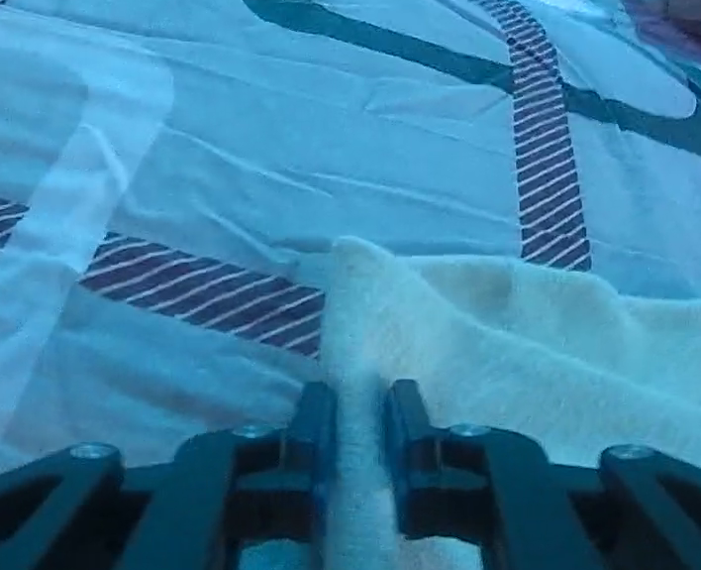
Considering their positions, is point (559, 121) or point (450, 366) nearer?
point (450, 366)

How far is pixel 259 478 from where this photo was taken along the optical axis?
0.100 meters

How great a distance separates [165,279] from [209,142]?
2.29 inches

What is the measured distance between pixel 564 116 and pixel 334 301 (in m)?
0.166

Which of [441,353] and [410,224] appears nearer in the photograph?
[441,353]

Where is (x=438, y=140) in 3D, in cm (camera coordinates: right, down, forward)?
(3.1, -5.0, 25.3)

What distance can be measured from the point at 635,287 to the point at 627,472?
0.150m

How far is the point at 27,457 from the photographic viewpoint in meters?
0.141

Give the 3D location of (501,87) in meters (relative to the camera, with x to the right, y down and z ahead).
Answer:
(0.061, -0.080, 0.288)

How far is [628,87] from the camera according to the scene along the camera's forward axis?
31.9 cm

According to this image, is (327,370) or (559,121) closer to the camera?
(327,370)

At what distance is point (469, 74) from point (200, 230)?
0.145 m

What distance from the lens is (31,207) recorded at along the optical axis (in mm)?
187

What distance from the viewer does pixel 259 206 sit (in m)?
0.210

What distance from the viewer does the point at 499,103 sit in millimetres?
280

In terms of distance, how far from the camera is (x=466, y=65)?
29.3 cm

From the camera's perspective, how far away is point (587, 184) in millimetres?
259

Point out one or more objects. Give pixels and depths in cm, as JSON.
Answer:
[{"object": "patterned bedspread", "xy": [82, 48], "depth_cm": 24.0}, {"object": "small cream knitted garment", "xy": [629, 346], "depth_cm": 20.1}]
